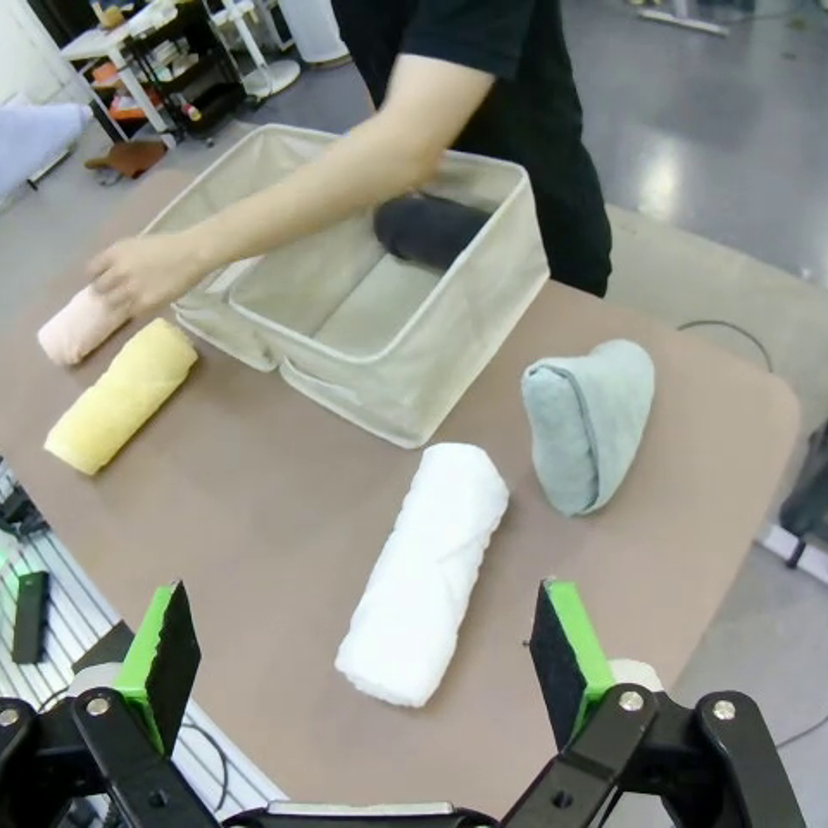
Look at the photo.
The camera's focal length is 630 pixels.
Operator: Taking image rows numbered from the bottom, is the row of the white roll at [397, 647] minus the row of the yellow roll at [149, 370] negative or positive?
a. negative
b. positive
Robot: a.
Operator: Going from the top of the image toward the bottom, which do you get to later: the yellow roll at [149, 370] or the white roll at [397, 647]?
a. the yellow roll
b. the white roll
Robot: b.
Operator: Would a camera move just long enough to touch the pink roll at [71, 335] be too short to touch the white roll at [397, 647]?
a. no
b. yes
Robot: a.
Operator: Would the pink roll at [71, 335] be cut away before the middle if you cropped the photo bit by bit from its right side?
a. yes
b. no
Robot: b.
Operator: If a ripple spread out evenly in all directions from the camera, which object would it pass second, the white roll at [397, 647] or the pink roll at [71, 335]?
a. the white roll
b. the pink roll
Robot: b.
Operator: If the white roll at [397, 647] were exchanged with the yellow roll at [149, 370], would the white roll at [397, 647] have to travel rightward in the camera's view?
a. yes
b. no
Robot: b.
